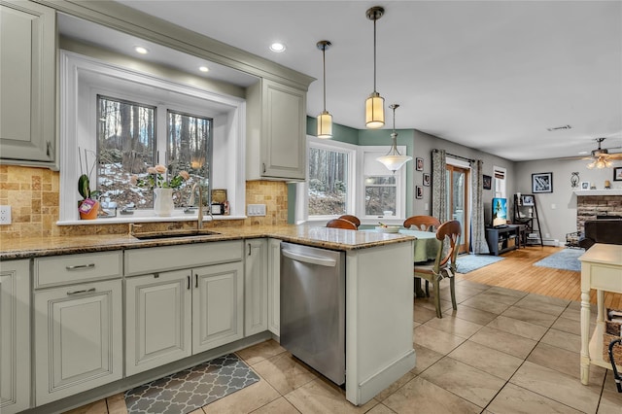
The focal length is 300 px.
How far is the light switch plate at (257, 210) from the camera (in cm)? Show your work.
Edge pixels: (246, 210), (266, 210)
Actual size ≈ 21.0 cm
Size in the image = 266 - 246 = 20 px
Distance from the camera = focal length × actual size / size in the image = 300 × 21.0 / 20 = 315.0 cm
